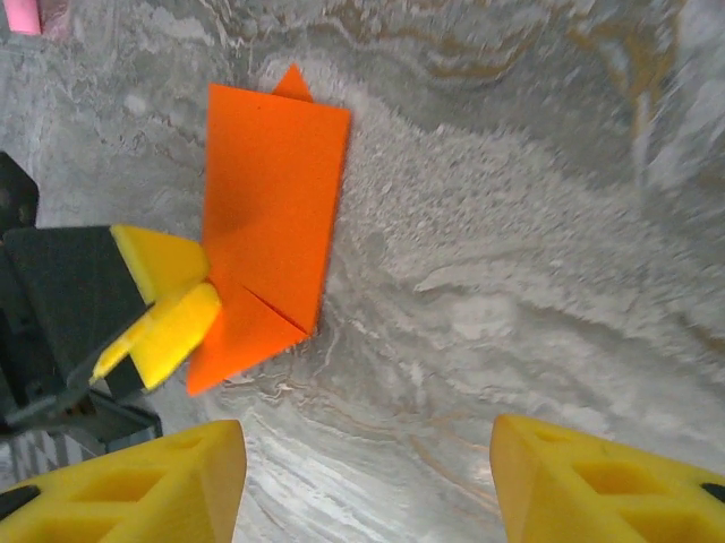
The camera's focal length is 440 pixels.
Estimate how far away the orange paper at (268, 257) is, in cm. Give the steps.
Real size: about 13.8 cm
Edges: (260, 362), (282, 78)
Size in the image = sqrt((282 - 260)^2 + (362 - 78)^2) = 285 px
Depth = focal length * real size / size in the image = 440 * 13.8 / 285 = 21.3 cm
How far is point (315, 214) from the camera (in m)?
0.192
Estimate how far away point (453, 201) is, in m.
0.149
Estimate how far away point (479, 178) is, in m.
0.142
